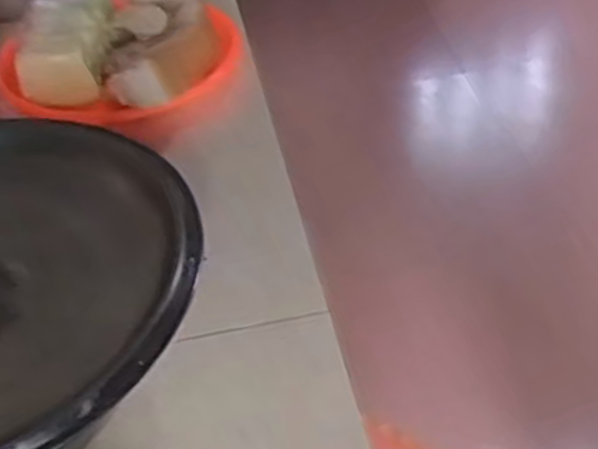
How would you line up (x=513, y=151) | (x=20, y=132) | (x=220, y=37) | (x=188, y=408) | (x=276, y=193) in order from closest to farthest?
(x=188, y=408), (x=20, y=132), (x=276, y=193), (x=220, y=37), (x=513, y=151)

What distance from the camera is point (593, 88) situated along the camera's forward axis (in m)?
1.727

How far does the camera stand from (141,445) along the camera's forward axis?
502 millimetres

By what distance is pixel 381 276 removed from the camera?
6.400 ft

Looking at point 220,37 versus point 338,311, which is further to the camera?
point 338,311

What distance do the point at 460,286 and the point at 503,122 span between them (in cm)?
40.7

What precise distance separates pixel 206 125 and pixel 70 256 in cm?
23.3

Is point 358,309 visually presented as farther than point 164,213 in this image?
Yes

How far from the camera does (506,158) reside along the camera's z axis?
1842mm

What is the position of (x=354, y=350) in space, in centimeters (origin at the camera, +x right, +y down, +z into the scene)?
(13.2, 30.0, 195.9)

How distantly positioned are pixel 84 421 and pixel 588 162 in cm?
162.7

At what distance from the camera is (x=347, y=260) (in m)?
1.895

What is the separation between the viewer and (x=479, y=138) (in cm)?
187.2

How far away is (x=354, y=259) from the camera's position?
1.901 metres

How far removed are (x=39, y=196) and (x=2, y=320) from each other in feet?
0.336

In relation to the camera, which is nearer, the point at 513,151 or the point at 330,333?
the point at 330,333

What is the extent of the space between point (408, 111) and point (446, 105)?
0.144 meters

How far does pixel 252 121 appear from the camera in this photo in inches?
29.30

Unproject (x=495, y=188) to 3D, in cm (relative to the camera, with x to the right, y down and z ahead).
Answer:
(44.7, -8.3, 187.6)

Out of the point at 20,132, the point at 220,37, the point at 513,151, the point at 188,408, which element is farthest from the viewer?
the point at 513,151

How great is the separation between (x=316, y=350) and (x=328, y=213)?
51.04 inches

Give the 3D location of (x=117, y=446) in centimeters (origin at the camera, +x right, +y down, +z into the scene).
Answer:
(-10.9, 13.4, 49.8)

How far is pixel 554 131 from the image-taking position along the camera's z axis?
1.789 meters
